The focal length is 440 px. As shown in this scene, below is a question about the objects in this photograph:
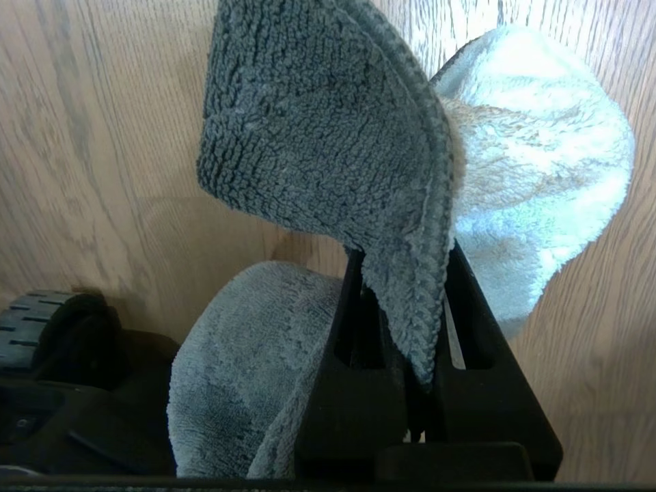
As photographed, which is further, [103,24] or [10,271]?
[10,271]

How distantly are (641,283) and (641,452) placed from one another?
298 mm

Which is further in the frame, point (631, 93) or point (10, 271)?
point (10, 271)

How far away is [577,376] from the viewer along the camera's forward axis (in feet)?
1.80

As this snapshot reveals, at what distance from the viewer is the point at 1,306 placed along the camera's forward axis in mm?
587

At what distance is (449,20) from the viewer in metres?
0.39

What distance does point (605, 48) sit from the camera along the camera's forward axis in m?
0.39

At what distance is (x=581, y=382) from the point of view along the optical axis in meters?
0.55

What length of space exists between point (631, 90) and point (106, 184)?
1.816 ft

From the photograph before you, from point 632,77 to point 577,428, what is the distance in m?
0.47

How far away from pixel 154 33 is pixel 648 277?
595mm

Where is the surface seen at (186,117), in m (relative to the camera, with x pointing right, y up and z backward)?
(-0.144, 0.132, -0.463)

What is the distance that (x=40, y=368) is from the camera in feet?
1.51

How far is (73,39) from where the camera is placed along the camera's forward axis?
1.450 feet

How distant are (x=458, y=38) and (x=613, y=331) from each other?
39.8 centimetres

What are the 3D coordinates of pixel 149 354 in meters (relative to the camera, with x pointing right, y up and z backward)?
(-0.223, -0.136, -0.570)

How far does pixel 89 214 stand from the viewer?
1.702 ft

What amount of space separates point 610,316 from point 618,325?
2.0cm

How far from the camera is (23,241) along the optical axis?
1.778ft

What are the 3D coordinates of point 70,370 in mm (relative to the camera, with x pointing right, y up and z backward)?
(-273, -132, -489)

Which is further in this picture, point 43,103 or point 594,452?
point 594,452
